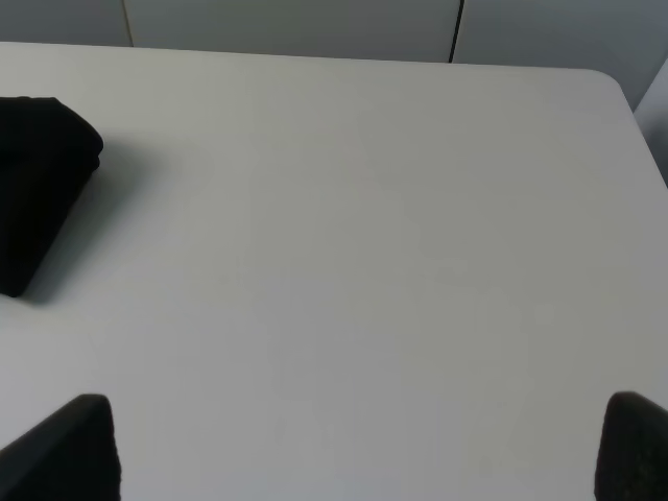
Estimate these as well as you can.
In camera coordinates, the clothes located at 36,177 has a depth of 0.440 meters.
Of the pair the spot at 159,374 and the spot at 645,186, the one farther out is the spot at 645,186.
Measured from the camera, the spot at 76,126 is 0.474 meters away.
